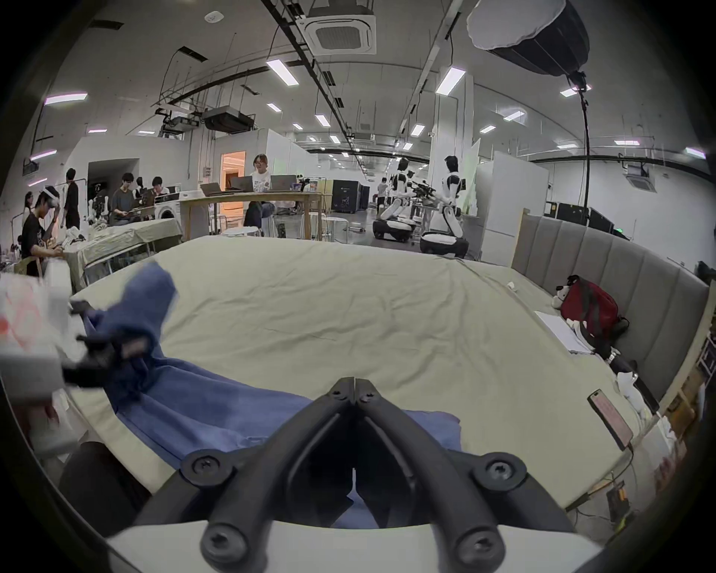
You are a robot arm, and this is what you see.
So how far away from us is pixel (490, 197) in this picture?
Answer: 2.517 m, roughly.
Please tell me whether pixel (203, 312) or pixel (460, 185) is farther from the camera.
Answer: Pixel (460, 185), it's more distant.
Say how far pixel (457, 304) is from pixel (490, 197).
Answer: It comes to 2.880 m.
